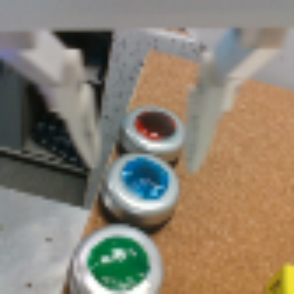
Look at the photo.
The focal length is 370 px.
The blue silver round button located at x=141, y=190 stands 4.3 centimetres high.
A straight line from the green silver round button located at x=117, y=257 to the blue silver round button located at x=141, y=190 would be 6.4 centimetres long.
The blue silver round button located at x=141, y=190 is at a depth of 31.1 centimetres.
